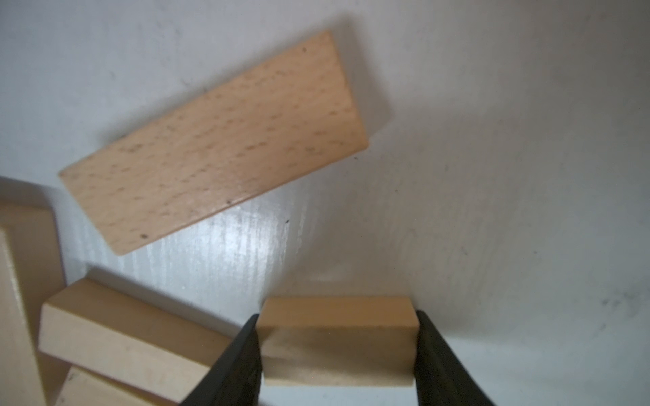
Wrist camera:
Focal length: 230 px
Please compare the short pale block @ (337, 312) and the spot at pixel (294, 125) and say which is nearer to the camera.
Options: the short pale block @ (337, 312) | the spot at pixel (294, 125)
the spot at pixel (294, 125)

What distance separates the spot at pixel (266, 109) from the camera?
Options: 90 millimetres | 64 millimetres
64 millimetres

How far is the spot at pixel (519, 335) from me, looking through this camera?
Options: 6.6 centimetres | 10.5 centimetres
10.5 centimetres

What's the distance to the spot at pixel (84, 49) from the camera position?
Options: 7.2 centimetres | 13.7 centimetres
7.2 centimetres

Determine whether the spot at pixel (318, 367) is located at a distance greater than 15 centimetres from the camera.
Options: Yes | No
No

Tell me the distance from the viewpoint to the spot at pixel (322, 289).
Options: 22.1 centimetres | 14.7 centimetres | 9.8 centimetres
9.8 centimetres

